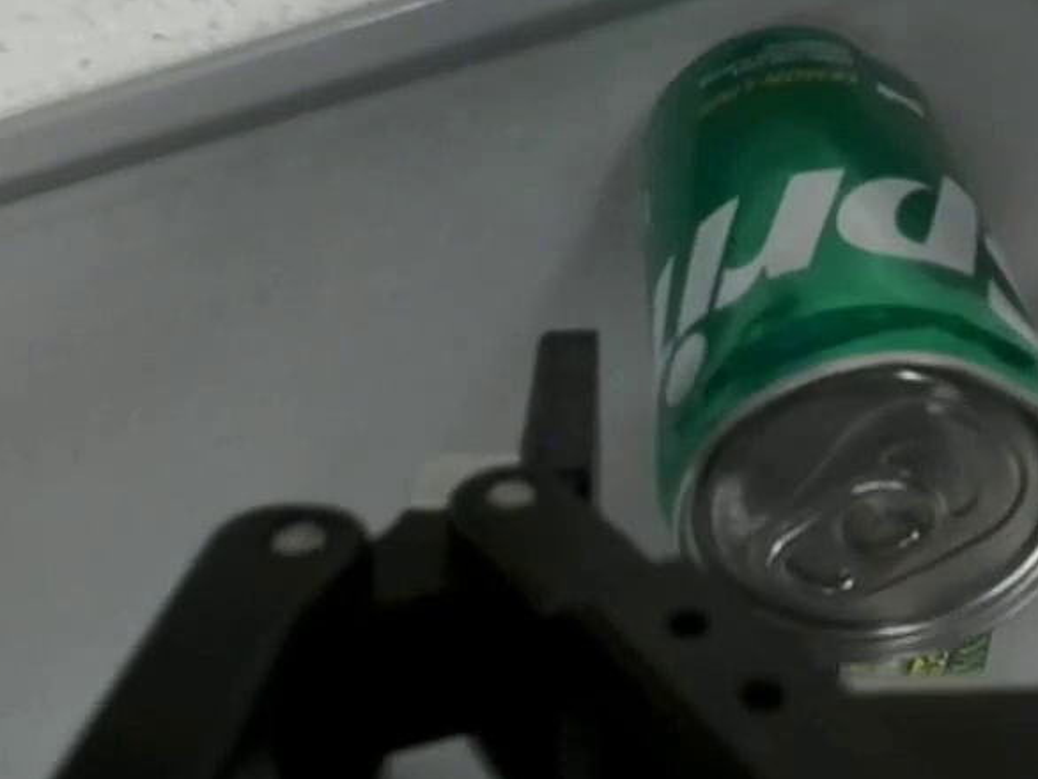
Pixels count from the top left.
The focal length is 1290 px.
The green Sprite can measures 2.0 in across.
